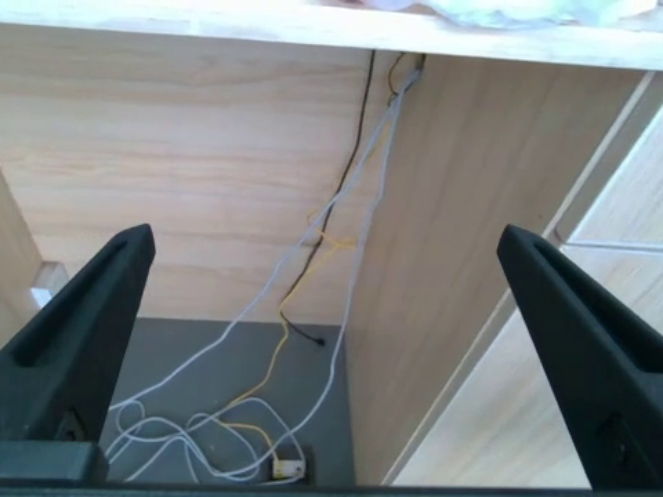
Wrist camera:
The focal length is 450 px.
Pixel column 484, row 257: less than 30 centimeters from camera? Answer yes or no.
No.
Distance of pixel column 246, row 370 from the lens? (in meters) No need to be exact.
1.14 meters.
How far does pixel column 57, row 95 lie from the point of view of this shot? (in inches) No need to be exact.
31 inches.
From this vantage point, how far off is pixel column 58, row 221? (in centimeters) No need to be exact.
98 centimeters.
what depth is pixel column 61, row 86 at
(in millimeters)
777 millimeters.
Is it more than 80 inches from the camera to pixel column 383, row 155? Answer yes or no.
No.
